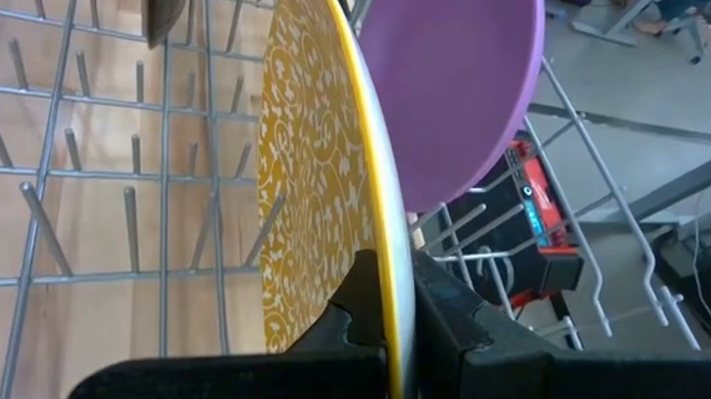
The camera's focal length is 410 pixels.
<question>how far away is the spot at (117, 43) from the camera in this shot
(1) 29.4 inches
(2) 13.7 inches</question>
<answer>(2) 13.7 inches</answer>
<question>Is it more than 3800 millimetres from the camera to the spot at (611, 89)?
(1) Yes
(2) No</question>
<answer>(2) No</answer>
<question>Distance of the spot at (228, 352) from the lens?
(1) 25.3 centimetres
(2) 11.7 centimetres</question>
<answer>(1) 25.3 centimetres</answer>
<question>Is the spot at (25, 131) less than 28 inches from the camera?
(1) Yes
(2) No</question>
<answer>(1) Yes</answer>
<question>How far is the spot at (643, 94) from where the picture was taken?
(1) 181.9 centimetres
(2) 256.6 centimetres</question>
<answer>(2) 256.6 centimetres</answer>
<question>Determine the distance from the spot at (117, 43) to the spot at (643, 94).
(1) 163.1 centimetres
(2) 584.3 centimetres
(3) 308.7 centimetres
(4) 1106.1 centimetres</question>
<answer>(3) 308.7 centimetres</answer>
